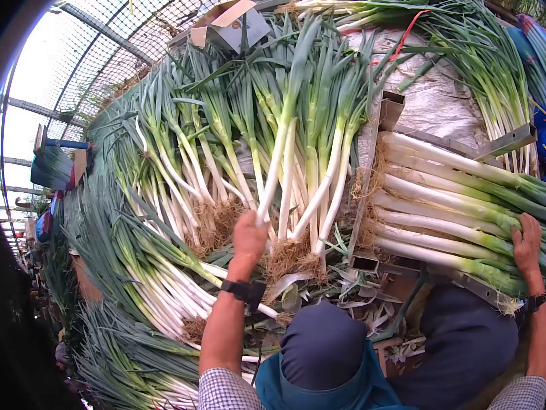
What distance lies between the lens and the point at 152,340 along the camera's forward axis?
665 millimetres

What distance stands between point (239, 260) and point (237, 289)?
0.200 feet

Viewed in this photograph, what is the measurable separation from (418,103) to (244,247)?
745 mm

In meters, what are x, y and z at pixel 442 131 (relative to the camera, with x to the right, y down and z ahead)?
(0.573, -0.264, 0.519)

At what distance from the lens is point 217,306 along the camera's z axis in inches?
14.29

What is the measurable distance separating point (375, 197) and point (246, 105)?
52.7 centimetres

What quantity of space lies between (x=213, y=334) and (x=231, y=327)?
0.036m

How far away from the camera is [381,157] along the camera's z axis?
34.0 cm

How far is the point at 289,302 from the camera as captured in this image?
56.7cm

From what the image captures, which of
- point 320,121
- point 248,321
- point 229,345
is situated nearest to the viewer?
point 229,345

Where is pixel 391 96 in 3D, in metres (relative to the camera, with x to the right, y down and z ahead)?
(0.182, -0.176, 0.262)

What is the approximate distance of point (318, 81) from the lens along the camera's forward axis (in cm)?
56.6

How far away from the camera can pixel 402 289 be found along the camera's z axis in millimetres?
541

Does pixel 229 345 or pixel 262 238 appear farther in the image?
pixel 262 238

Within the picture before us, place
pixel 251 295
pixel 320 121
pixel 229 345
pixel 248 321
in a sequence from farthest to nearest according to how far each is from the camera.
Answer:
1. pixel 248 321
2. pixel 320 121
3. pixel 251 295
4. pixel 229 345

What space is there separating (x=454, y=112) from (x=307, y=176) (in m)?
0.630

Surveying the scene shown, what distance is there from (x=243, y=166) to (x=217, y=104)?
0.851 feet

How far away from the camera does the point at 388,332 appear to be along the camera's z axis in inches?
20.11

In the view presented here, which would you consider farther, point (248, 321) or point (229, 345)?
point (248, 321)

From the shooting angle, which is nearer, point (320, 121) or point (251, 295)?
point (251, 295)

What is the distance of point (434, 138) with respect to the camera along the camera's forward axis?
377mm

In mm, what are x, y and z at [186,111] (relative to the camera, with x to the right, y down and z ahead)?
(-342, -358, 710)

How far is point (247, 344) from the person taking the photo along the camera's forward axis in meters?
0.711
